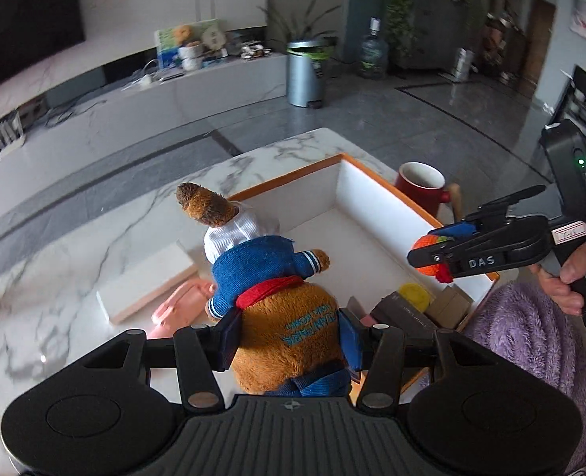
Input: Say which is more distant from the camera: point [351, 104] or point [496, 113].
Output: point [496, 113]
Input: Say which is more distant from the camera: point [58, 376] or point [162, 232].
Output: point [162, 232]
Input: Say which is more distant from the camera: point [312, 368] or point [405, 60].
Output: point [405, 60]
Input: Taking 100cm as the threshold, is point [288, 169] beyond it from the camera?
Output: No
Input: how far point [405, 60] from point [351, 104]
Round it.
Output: They're about 104cm apart.
